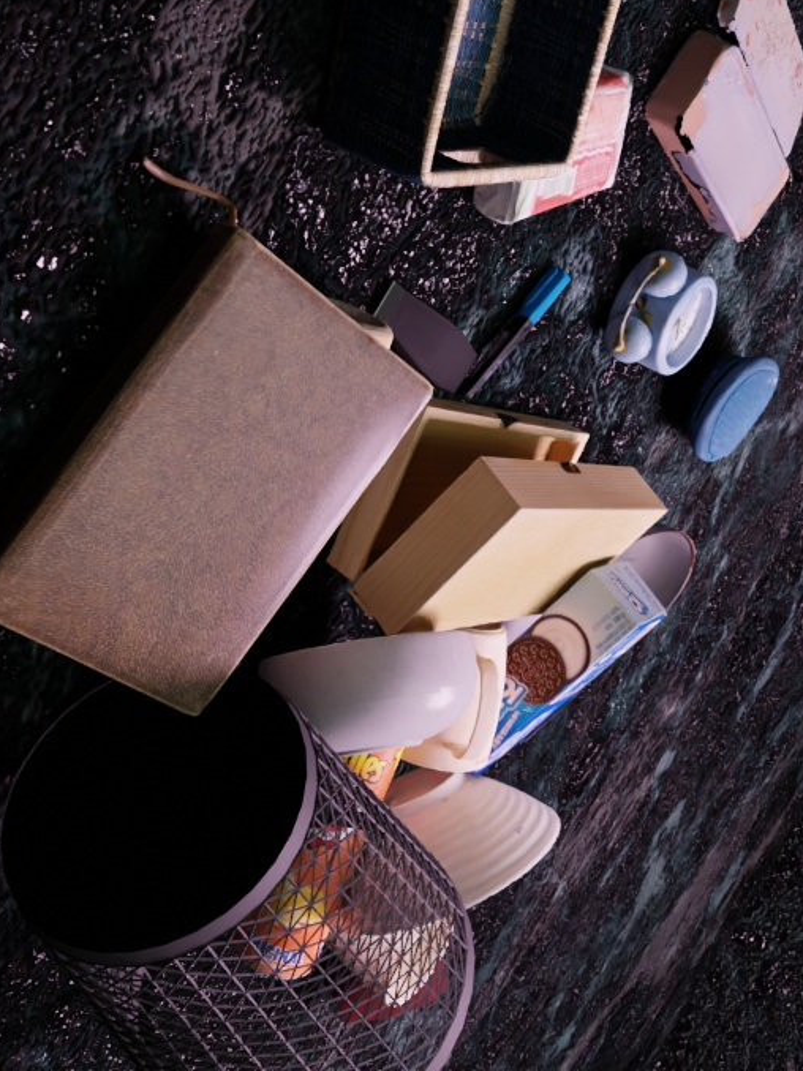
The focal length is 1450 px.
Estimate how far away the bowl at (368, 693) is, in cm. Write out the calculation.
Edge pixels: (260, 675), (475, 650)
Actual size across the view ≈ 13.4 cm
Apparent size = √((475 − 260)² + (675 − 650)²) = 216 px
Depth = focal length × actual size / apparent size = 1450 × 13.4 / 216 = 90.0 cm
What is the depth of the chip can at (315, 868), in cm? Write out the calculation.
Edge pixels: (393, 752), (264, 974)
Actual size across the view ≈ 17.9 cm
Apparent size = √((393 − 264)² + (974 − 752)²) = 257 px
Depth = focal length × actual size / apparent size = 1450 × 17.9 / 257 = 101.0 cm
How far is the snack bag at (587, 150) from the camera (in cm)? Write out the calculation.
Edge pixels: (484, 217), (632, 79)
Actual size across the view ≈ 12.3 cm
Apparent size = √((632 − 484)² + (217 − 79)²) = 202 px
Depth = focal length × actual size / apparent size = 1450 × 12.3 / 202 = 88.3 cm
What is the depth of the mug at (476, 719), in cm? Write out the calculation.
Edge pixels: (466, 629), (447, 772)
Actual size across the view ≈ 10.4 cm
Apparent size = √((466 − 447)² + (772 − 629)²) = 144 px
Depth = focal length × actual size / apparent size = 1450 × 10.4 / 144 = 104.7 cm
